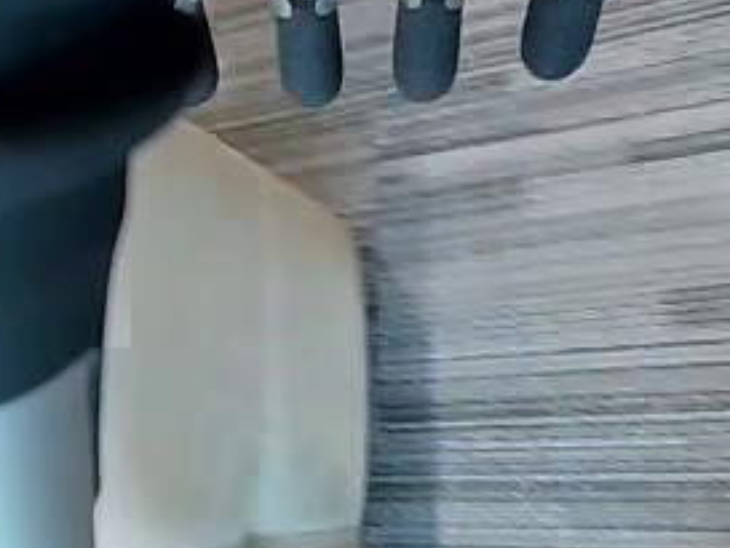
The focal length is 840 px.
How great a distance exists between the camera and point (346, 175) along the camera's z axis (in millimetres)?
733

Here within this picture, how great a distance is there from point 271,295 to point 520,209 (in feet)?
0.881

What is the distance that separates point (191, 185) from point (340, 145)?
13.00 inches

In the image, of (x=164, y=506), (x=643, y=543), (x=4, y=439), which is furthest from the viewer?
(x=643, y=543)

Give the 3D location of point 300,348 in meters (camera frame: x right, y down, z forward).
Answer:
(-0.040, 0.047, 0.523)

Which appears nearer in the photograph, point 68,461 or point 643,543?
point 68,461

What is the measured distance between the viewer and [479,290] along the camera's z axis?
68.2 cm

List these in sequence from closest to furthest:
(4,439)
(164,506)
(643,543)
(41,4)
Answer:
(41,4) → (4,439) → (164,506) → (643,543)

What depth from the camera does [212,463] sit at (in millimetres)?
395

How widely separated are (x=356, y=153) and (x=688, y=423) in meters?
0.330

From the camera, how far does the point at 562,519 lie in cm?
63.5

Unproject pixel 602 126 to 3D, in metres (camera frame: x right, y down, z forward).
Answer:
(0.183, -0.115, 0.684)

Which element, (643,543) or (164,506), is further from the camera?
(643,543)

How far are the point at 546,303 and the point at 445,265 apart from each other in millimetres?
83

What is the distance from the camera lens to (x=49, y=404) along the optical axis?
7.1cm

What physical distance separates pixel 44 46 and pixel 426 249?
654mm

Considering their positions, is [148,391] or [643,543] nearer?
[148,391]

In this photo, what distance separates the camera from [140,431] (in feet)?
1.142

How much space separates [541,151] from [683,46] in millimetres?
129

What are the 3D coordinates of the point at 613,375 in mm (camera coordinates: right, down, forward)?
(179, 74, 644)

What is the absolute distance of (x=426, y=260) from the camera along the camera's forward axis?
2.292 feet

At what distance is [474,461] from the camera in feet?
2.160

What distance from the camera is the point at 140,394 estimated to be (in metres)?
0.352
